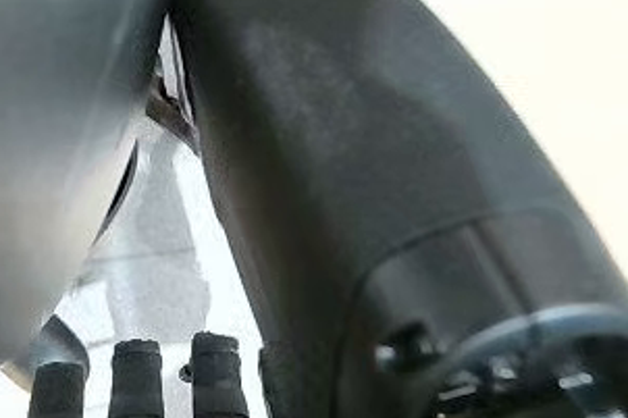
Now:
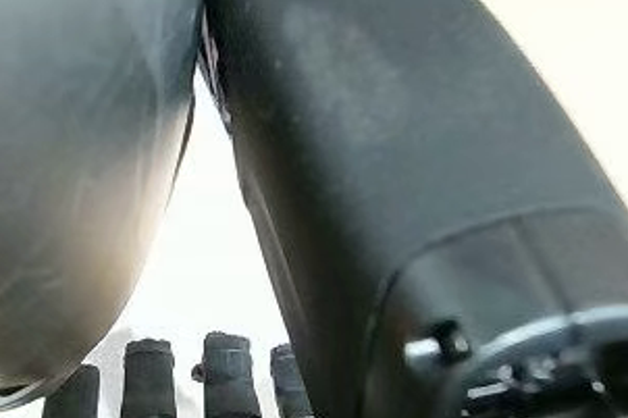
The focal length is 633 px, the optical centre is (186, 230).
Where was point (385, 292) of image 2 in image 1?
on the gripper
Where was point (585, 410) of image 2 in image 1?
on the gripper
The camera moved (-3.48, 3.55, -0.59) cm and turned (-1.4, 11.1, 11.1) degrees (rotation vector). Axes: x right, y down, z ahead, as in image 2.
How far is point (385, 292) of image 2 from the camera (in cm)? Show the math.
In image 1: it moves with the camera, so can't triangulate
Depth by eye ≈ 5.0 cm
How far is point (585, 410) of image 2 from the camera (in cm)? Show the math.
In image 1: it moves with the camera, so can't triangulate
Depth by eye ≈ 5.3 cm
